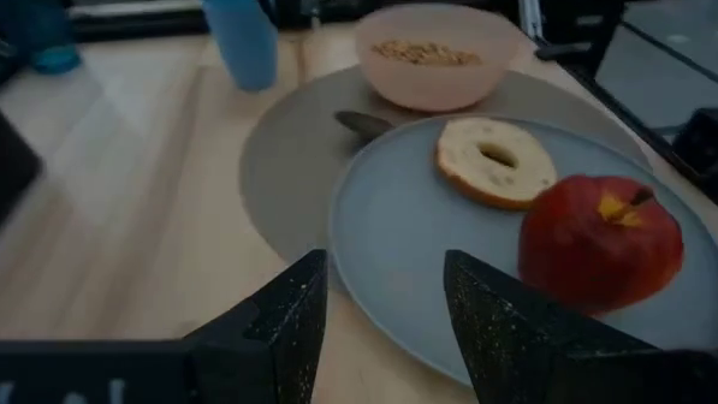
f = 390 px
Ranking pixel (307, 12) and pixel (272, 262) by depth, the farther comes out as pixel (307, 12).
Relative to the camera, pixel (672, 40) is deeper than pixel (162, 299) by 234.3 centimetres.
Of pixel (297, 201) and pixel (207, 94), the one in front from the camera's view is pixel (297, 201).
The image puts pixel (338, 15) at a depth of 62.2 centimetres.
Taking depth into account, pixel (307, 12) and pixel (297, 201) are 40.3 centimetres apart.
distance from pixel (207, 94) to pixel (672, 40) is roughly 328.3 centimetres
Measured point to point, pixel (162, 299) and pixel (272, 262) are 7.7 centimetres apart.
